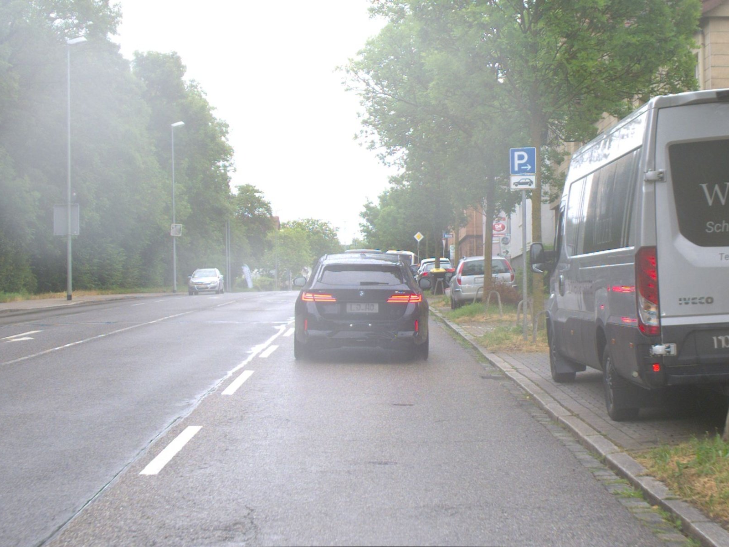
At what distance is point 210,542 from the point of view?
830 cm

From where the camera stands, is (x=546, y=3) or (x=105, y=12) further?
(x=105, y=12)

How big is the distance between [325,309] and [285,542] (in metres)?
12.7

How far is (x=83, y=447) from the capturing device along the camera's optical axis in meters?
12.0

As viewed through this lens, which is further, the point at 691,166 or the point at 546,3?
the point at 546,3

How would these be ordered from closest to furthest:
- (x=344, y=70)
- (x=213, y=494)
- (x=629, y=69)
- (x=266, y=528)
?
(x=266, y=528) → (x=213, y=494) → (x=629, y=69) → (x=344, y=70)

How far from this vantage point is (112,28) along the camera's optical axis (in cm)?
6960

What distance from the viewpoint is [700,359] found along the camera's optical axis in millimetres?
11676

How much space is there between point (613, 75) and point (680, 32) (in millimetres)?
2402

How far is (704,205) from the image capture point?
1181 cm

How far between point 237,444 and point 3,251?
5232 centimetres

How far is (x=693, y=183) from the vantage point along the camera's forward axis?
11.9 meters

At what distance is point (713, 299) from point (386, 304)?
9387mm

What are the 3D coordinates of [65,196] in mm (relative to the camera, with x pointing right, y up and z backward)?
(-13440, 3438, -70326)

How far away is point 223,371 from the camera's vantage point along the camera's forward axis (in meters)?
19.7

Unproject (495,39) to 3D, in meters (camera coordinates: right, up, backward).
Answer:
(2.07, 3.69, -24.77)

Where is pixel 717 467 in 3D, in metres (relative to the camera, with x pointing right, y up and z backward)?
(2.24, -1.23, -9.93)

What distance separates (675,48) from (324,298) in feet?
26.7

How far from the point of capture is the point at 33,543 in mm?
8239

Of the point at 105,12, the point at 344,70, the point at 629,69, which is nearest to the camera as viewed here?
the point at 629,69

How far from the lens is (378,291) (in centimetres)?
2085

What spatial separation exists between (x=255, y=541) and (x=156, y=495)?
167cm
